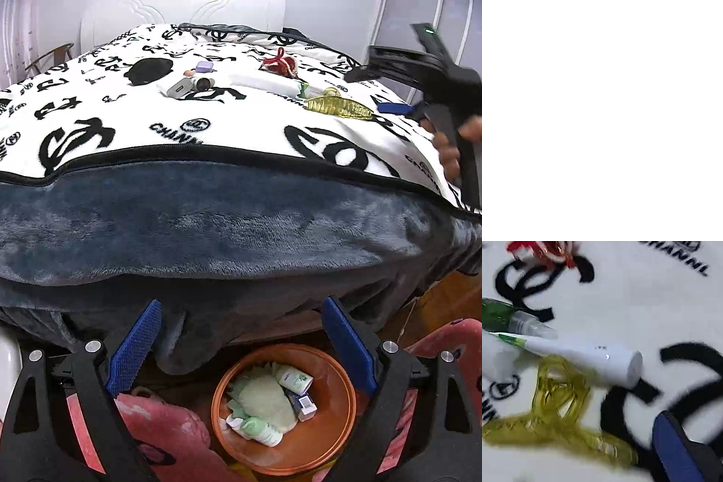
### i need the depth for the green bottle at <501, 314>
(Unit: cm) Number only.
22

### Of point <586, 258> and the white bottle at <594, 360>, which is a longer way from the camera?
point <586, 258>

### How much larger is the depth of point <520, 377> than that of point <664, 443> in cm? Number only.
9

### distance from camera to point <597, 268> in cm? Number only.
24

